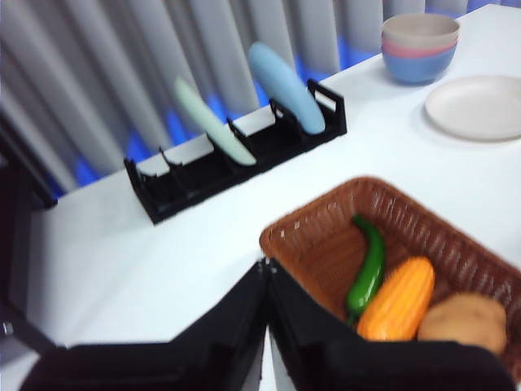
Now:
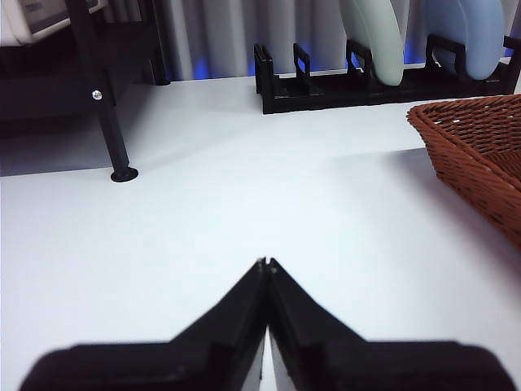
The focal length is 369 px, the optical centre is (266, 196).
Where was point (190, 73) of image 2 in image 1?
[73, 182]
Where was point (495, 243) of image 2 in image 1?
hidden
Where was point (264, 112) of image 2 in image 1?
[153, 221]
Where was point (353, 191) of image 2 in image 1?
hidden
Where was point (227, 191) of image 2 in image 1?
hidden
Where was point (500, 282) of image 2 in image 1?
hidden
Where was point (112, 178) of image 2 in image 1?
hidden
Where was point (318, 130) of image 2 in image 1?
[202, 233]
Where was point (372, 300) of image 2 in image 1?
out of view
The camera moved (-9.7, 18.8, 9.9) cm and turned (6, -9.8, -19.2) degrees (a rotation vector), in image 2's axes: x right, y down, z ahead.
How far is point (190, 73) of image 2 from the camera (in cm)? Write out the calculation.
Match in image 1: (73, 182)
Lens distortion: small
With the camera's turn undone = (73, 182) rotated by (-6, 9.8, 19.2) degrees = (155, 172)
Disparity in y = 172 − 73 = 99 px
Pixels from centre = 172 − 196 = -24 px
Depth = (focal length × move down − pixels from centre × move ahead) / disparity = (369 × 18.8 − (-24) × 9.9) / 99 = (6937.2 − (-237.6)) / 99 = 7174.8 / 99 = 72.5 cm
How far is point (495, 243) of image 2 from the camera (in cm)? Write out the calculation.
Match in image 1: hidden, so can't triangulate
Estimated depth ≈ 29.3 cm
